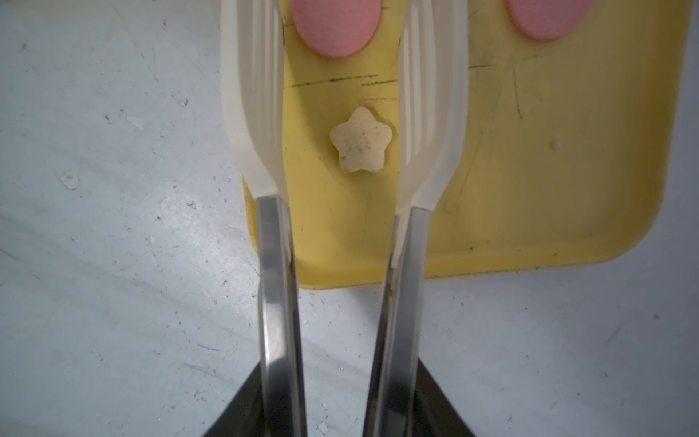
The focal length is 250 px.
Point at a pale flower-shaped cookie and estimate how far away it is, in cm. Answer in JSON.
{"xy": [360, 137], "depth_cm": 12.4}
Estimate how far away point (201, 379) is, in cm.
15.1
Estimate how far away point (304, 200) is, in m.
0.133
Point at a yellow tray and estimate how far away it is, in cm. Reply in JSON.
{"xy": [552, 197], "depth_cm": 13.8}
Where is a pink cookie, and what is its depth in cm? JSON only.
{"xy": [336, 24], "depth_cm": 11.6}
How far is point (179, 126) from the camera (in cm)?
12.7
